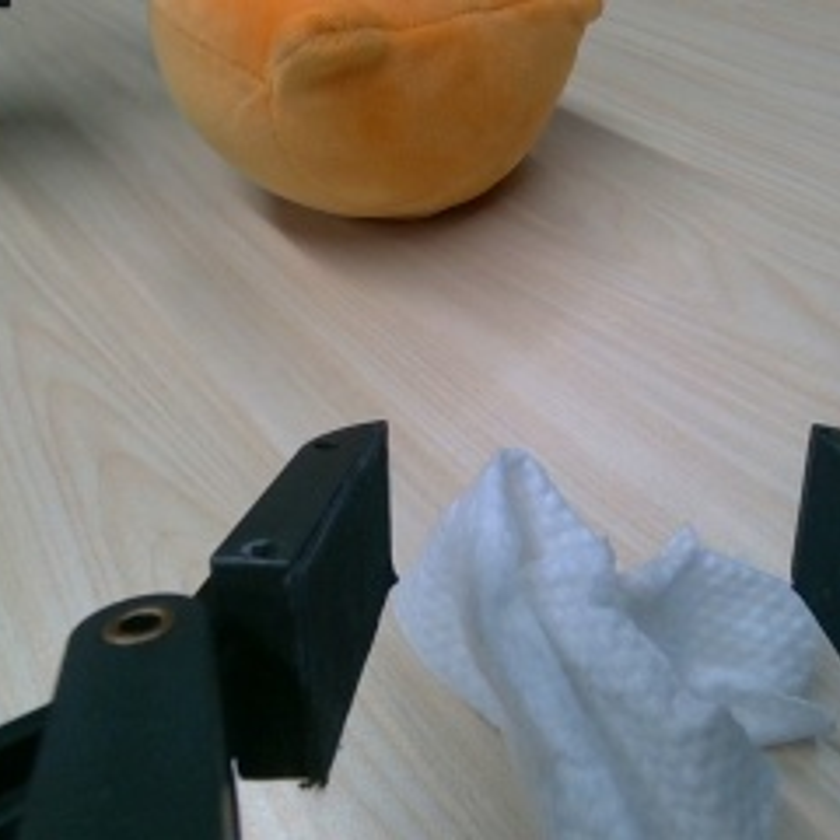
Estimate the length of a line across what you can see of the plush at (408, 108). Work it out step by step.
Real size: about 11.7 cm
Edges: (180, 108), (554, 108)
Size in pixels = 554 - 180 = 374 px
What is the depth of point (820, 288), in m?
0.230
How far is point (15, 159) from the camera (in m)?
0.338
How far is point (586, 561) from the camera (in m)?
0.117
